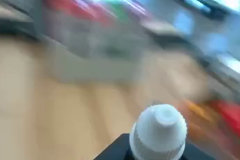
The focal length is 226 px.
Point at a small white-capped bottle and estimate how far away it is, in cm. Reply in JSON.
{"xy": [157, 144], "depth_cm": 7.6}
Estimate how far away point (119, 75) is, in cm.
43.1
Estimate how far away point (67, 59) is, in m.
0.376
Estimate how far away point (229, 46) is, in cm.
315.6
